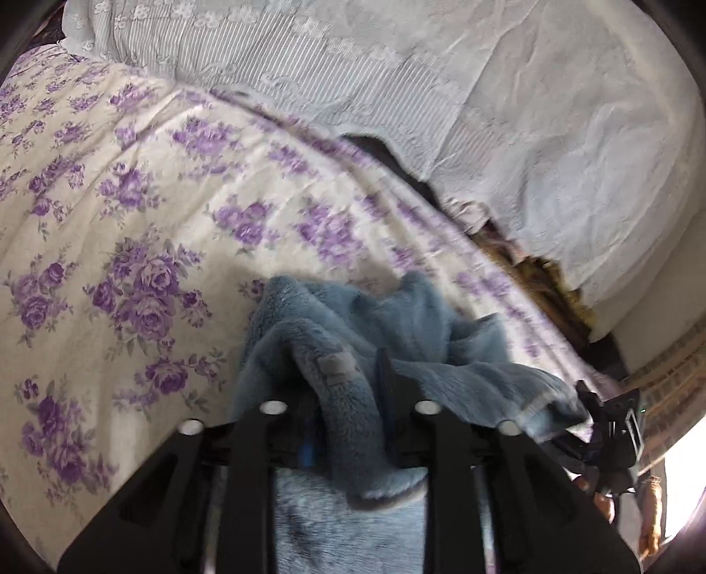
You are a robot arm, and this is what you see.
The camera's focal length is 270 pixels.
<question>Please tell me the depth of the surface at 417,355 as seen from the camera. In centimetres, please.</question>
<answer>20.2 cm</answer>
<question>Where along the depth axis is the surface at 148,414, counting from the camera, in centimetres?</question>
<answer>8.8 cm</answer>
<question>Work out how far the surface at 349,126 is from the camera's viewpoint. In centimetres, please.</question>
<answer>37.2 cm</answer>
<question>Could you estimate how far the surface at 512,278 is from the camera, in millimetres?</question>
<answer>512 mm</answer>
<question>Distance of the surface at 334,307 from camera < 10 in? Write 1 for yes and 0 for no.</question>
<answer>1</answer>
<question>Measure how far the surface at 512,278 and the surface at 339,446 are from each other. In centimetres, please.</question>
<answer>56.2 cm</answer>
